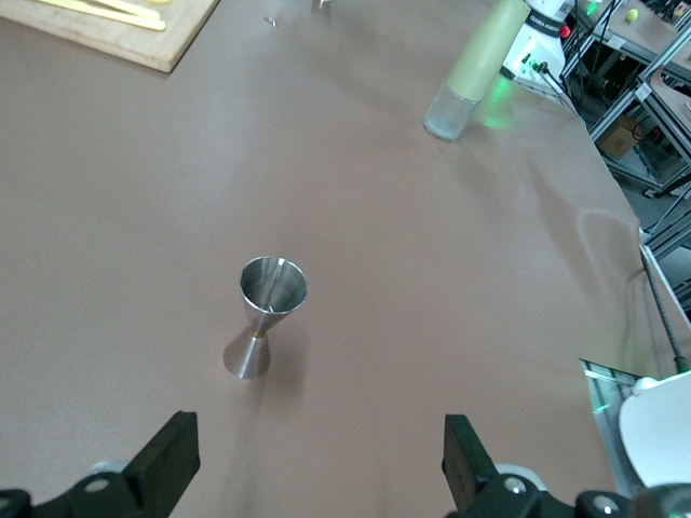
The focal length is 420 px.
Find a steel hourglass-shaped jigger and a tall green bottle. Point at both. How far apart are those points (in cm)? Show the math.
Steel hourglass-shaped jigger: pixel (268, 325), depth ≈ 29.7 cm
Tall green bottle: pixel (477, 66), depth ≈ 65.7 cm
Difference across the image ≈ 44.1 cm
Depth difference = 65.7 - 29.7 = 36.0 cm
Straight-line distance = √(difference across the image² + depth difference²) = √(44.1² + 36.0²) = 56.9 cm
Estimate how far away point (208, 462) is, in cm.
30.6
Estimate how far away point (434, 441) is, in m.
0.381
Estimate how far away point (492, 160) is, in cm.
76.9
